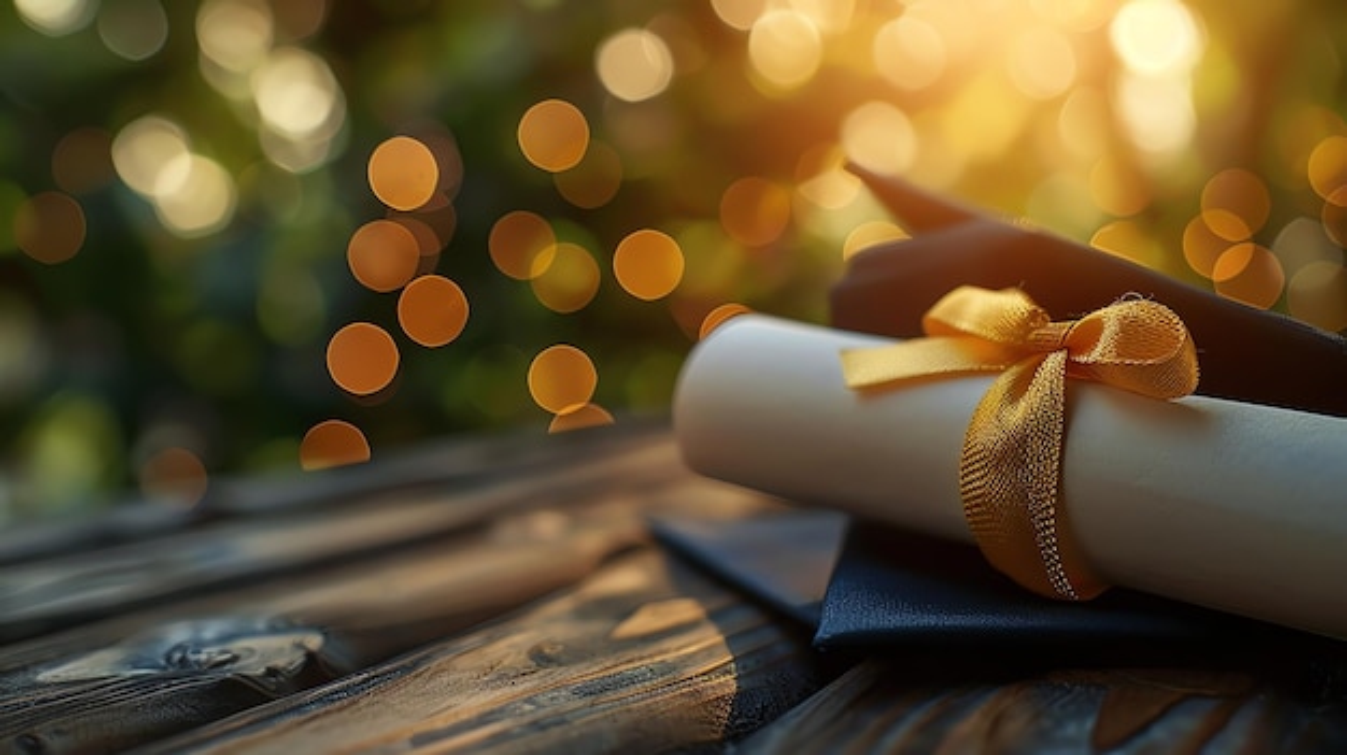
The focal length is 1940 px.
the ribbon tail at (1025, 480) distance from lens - 0.42 m
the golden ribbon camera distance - 0.43 m
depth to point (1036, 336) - 0.44 m
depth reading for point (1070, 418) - 0.43 m
